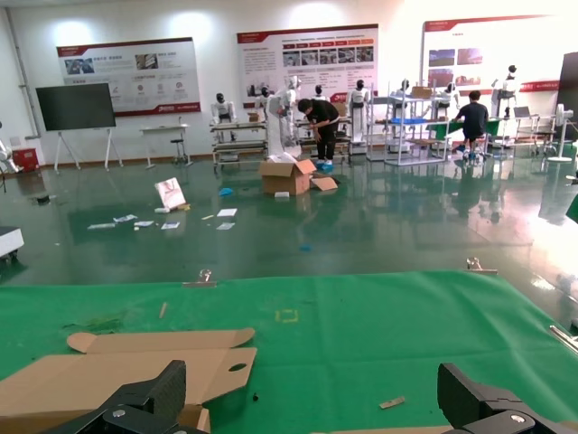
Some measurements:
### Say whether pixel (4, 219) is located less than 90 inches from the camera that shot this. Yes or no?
No.

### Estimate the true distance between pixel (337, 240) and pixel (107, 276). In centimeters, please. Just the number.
189.2

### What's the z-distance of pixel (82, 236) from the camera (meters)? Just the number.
3.411

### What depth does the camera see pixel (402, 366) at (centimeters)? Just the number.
48.9

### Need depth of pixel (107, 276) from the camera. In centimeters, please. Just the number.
258.5

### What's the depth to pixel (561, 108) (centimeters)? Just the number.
633.5

